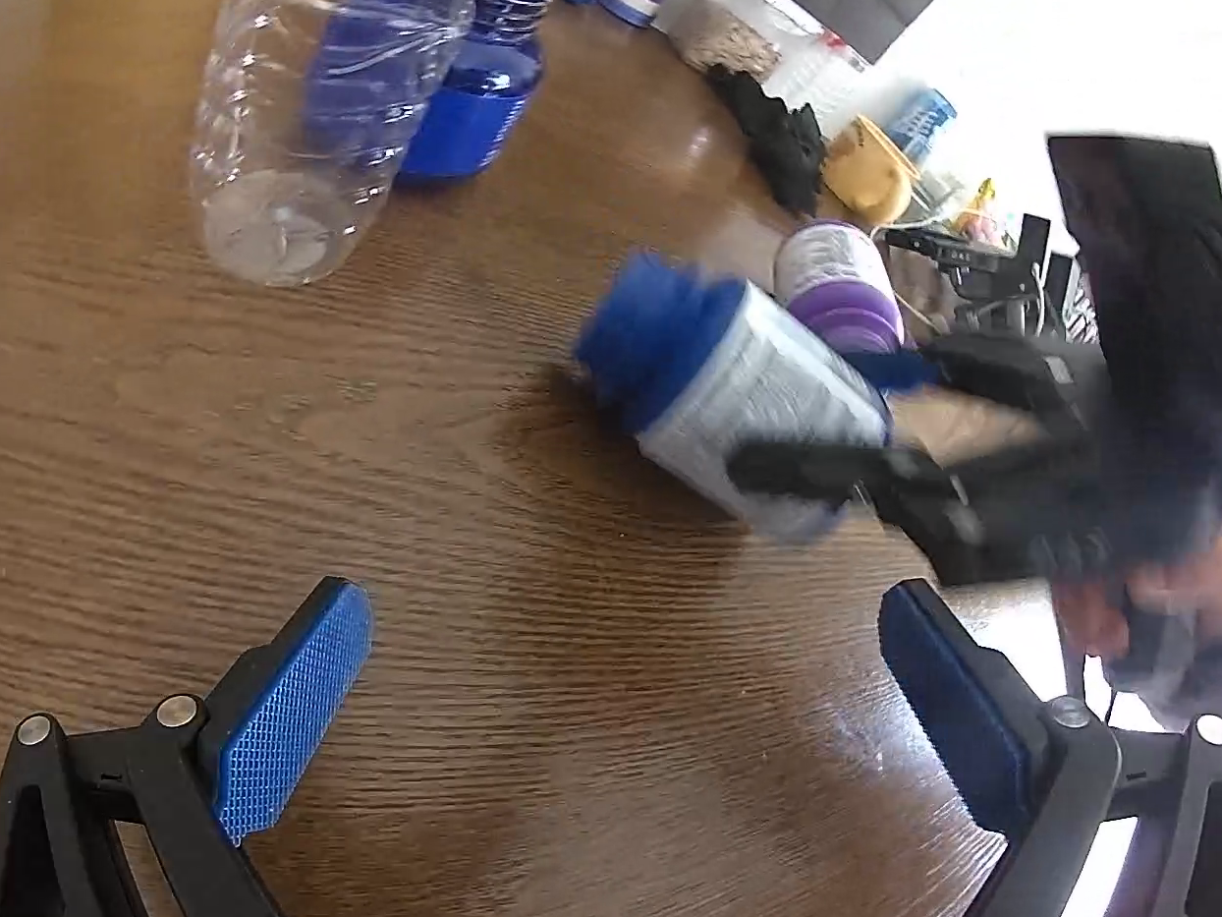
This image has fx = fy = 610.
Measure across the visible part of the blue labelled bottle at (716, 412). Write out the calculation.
Actual size ≈ 6.0 cm
Edge pixels: (675, 475), (784, 311)
Size in pixels = √((784 − 675)² + (475 − 311)²) = 197 px
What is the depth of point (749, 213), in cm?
39.1
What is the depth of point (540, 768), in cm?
13.0
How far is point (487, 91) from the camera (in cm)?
18.5
